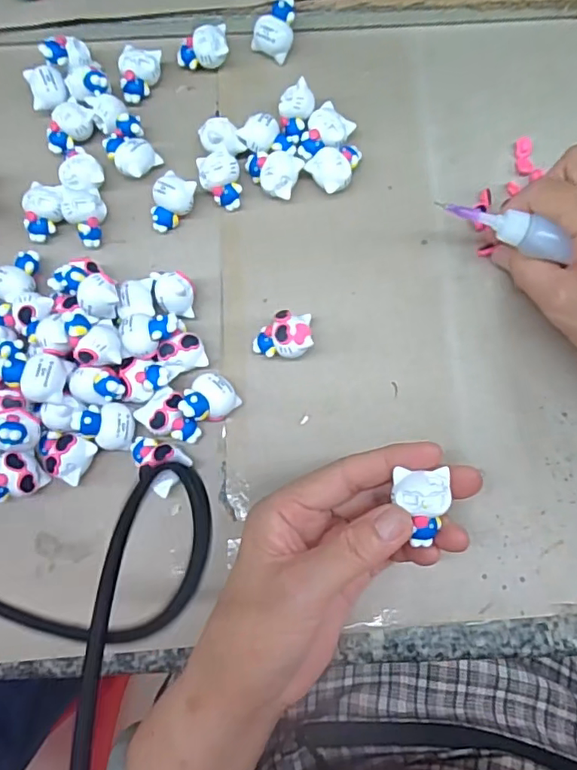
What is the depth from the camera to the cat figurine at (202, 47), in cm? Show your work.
Edge pixels: (177, 52), (228, 51)
Physical size parallel to the image plane ≈ 3.3 cm
Size in the image = √((228 - 177)² + (52 - 51)²) = 51 px
Focal length ≈ 540 px
Distance from the camera = focal length × physical size / size in the image = 540 × 3.3 / 51 = 34.9 cm
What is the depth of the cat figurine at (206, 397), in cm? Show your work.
Edge pixels: (179, 403), (242, 403)
Physical size parallel to the image plane ≈ 3.5 cm
Size in the image = 242 - 179 = 63 px
Distance from the camera = focal length × physical size / size in the image = 540 × 3.5 / 63 = 30.0 cm
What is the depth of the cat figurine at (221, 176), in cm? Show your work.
Edge pixels: (224, 149), (224, 209)
Physical size parallel to the image plane ≈ 3.7 cm
Size in the image = 209 - 149 = 60 px
Distance from the camera = focal length × physical size / size in the image = 540 × 3.7 / 60 = 33.3 cm
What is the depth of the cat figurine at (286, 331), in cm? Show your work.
Edge pixels: (252, 343), (314, 343)
Physical size parallel to the image plane ≈ 3.5 cm
Size in the image = 314 - 252 = 62 px
Distance from the camera = focal length × physical size / size in the image = 540 × 3.5 / 62 = 30.5 cm
